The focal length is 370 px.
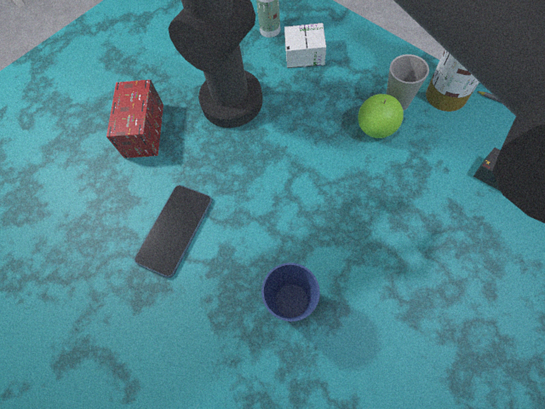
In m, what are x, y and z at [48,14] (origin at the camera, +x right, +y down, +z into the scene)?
(-1.123, -0.945, 1.828)

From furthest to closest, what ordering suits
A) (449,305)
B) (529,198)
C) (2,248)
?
1. (2,248)
2. (449,305)
3. (529,198)

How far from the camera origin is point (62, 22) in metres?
1.797

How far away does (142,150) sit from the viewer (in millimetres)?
697

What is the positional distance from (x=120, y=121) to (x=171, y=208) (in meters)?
0.183

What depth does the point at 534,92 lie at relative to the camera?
192mm

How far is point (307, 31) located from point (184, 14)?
308mm

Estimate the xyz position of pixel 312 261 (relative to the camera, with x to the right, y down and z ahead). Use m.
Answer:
(0.064, 0.093, 0.615)

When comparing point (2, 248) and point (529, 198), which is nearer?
point (529, 198)

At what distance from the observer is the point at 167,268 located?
61.7cm

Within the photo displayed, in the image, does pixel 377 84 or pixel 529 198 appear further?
pixel 377 84

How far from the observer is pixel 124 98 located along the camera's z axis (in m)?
0.685

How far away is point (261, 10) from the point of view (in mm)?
766

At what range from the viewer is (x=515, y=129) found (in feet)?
0.622

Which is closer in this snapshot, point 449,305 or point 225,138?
point 449,305

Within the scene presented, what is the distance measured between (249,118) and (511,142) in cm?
57.7

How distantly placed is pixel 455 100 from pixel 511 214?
222mm

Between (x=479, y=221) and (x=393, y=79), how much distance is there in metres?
0.278

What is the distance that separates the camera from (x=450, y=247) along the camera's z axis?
0.609 m

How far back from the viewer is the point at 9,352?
1.923 ft

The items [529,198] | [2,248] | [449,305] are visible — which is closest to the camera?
[529,198]

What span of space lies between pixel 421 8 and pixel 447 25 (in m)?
0.020

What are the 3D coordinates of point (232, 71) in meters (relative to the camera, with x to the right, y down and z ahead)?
(-0.070, -0.227, 0.634)
